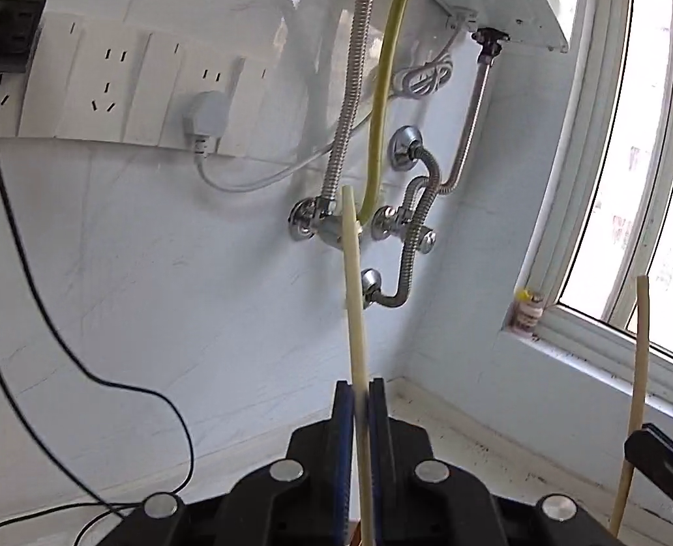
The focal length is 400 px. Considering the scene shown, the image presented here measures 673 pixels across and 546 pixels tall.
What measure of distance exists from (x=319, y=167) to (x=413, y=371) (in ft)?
1.62

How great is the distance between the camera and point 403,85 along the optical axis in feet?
1.39

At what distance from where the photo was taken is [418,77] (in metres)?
0.42

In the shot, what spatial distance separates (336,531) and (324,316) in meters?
0.47

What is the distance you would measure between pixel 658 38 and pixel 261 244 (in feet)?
2.67

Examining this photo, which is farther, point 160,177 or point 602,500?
point 602,500

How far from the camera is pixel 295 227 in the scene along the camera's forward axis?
1.400 ft

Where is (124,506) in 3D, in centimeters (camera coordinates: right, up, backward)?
(-25.3, -26.4, -35.9)

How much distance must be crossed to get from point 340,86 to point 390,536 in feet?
1.36

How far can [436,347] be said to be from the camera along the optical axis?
73.3cm

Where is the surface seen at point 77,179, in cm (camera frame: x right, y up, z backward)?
(-19.5, 7.3, -25.0)

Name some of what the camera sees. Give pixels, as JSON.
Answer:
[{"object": "pale chopstick", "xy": [355, 331]}]

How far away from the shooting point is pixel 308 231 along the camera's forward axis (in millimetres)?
428

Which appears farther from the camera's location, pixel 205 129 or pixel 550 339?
pixel 550 339

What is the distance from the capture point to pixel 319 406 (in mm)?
602

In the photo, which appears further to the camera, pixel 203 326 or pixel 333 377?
pixel 333 377

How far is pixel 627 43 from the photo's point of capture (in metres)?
0.52

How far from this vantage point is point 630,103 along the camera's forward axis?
0.54 meters
